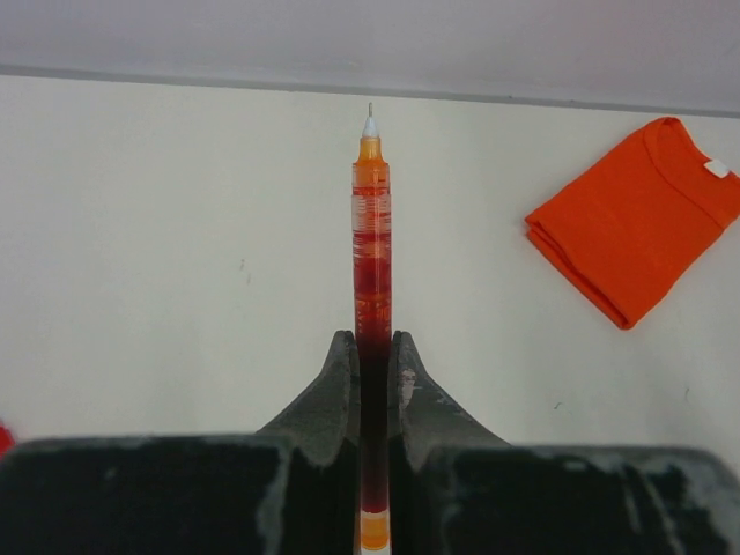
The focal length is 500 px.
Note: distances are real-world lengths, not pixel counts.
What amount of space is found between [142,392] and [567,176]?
50.0cm

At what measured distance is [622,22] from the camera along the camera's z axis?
0.588 m

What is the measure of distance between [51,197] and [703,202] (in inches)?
27.17

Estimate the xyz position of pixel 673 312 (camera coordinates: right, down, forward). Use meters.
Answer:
(0.315, 0.037, 0.505)

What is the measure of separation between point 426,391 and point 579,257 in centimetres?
45.4

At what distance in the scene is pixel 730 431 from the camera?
0.444 m

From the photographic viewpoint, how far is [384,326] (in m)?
0.127

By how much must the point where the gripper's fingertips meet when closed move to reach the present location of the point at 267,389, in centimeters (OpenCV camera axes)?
(-8.5, 7.1, 25.4)

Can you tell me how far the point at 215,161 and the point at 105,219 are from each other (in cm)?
12.0

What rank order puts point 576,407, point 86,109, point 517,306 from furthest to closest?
point 86,109
point 517,306
point 576,407

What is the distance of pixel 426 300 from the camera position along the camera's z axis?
468 millimetres

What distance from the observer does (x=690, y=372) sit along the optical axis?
0.470 m

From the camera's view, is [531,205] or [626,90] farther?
[626,90]

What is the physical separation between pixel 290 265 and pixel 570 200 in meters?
0.307

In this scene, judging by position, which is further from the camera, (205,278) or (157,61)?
(157,61)

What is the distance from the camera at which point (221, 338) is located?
419 millimetres

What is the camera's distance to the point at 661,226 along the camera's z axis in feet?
1.779

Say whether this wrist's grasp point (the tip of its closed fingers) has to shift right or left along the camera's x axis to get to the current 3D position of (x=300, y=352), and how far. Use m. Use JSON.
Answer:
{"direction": "left", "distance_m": 0.061}

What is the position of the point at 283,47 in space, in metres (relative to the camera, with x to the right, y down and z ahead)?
(-0.098, -0.263, 0.573)

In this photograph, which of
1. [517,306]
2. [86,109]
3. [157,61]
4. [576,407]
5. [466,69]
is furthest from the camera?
[466,69]

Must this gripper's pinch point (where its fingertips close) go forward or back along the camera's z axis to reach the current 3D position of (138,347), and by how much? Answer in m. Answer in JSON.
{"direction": "forward", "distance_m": 0.256}

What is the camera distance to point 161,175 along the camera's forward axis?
49.6 centimetres

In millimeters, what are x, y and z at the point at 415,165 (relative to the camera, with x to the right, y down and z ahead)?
(51, -124, 556)

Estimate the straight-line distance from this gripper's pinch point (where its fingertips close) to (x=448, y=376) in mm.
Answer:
297

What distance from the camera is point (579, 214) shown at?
0.527 metres

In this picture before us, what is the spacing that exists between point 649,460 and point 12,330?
472mm

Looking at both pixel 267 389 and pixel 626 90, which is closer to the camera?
pixel 267 389
